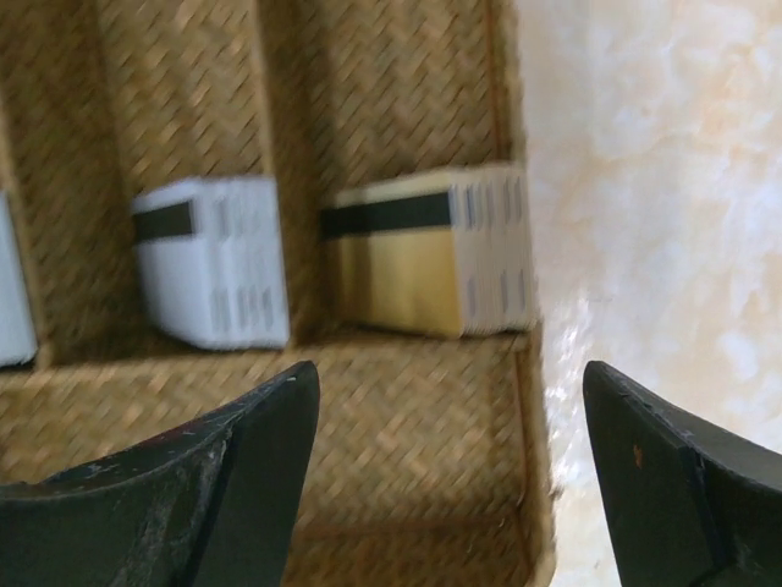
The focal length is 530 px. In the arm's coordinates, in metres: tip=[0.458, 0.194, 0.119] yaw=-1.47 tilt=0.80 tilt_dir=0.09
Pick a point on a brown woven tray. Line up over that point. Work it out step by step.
Brown woven tray: pixel (116, 97)
Where the gripper would land: (450, 350)
Offset right in the image ≈ -0.144 m
Offset up in the image ≈ 0.100 m
Image right, in the arm's axes = (cos(yaw), sin(yaw)) = (cos(-1.47), sin(-1.47)) = (0.101, -0.995)
Image up, in the arm's axes = (-sin(yaw), cos(yaw)) = (0.995, 0.101)
Move = offset right × image right + offset up × image up = -0.144 × (0.101, -0.995) + 0.100 × (0.995, 0.101) = (0.085, 0.153) m
Target = tip + move = (0.458, 0.194) + (0.085, 0.153) = (0.543, 0.347) m
Distance to move = √(0.085² + 0.153²) = 0.175 m
Already lined up (within 0.02 m)? 0.175 ≥ 0.02, so no
